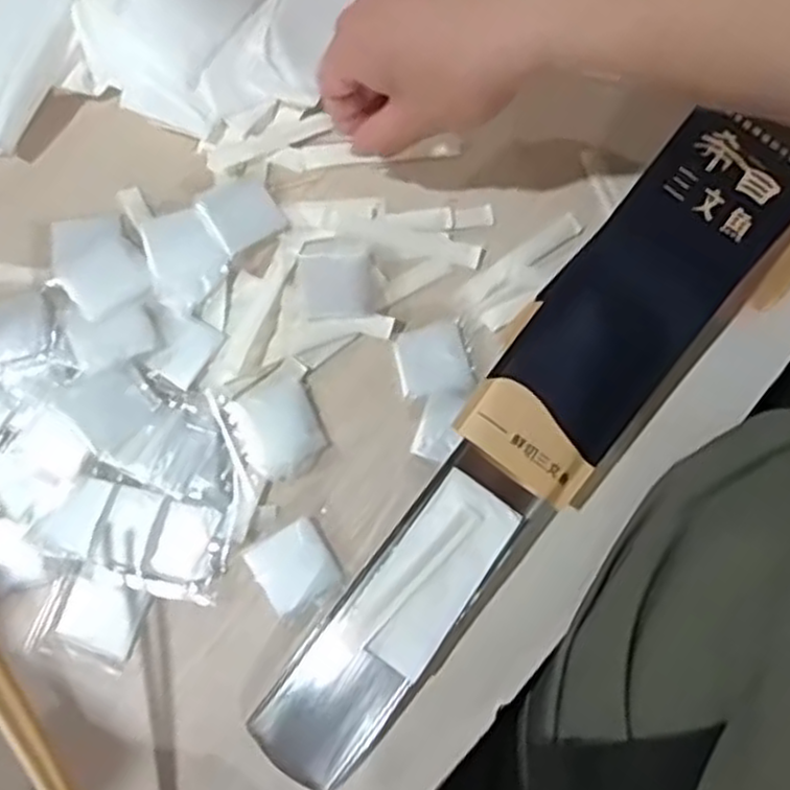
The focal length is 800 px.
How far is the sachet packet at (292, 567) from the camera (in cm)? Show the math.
Edge pixels: (275, 532), (316, 603)
Actual size ≈ 4.3 cm
Size in the image = sqrt((316 - 275)^2 + (603 - 532)^2) = 82 px
Distance = focal length * actual size / size in the image = 800 * 4.3 / 82 = 42.0 cm
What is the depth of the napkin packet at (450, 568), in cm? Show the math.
Edge pixels: (488, 490), (375, 657)
Actual size ≈ 10.2 cm
Size in the image = sqrt((488 - 375)^2 + (657 - 490)^2) = 202 px
Distance = focal length * actual size / size in the image = 800 * 10.2 / 202 = 40.4 cm
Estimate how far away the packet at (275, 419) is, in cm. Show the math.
Edge pixels: (261, 378), (297, 475)
Actual size ≈ 5.6 cm
Size in the image = sqrt((297 - 261)^2 + (475 - 378)^2) = 103 px
Distance = focal length * actual size / size in the image = 800 * 5.6 / 103 = 43.5 cm
